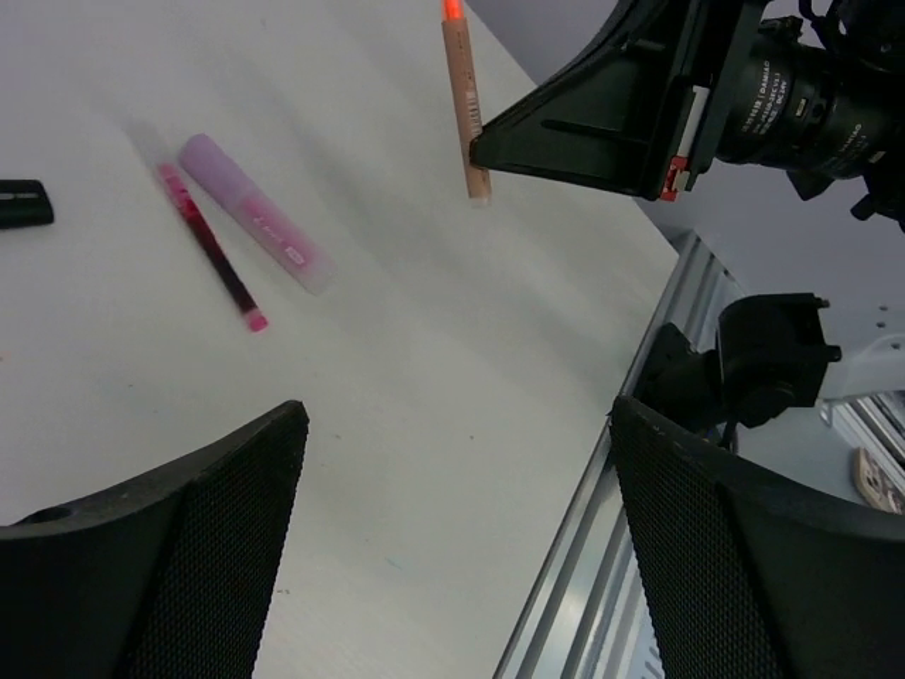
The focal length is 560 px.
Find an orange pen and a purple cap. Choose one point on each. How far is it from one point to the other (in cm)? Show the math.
Orange pen: pixel (460, 62), depth ≈ 22.9 cm
Purple cap: pixel (208, 166), depth ≈ 32.8 cm
Offset in the image plane ≈ 15.0 cm
Depth offset = 32.8 - 22.9 = 9.9 cm
Distance = sqrt(offset in the image plane^2 + depth offset^2) = sqrt(15.0^2 + 9.9^2) = 18.0 cm
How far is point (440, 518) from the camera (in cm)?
34.0
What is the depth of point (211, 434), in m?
0.283
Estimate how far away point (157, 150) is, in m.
0.329
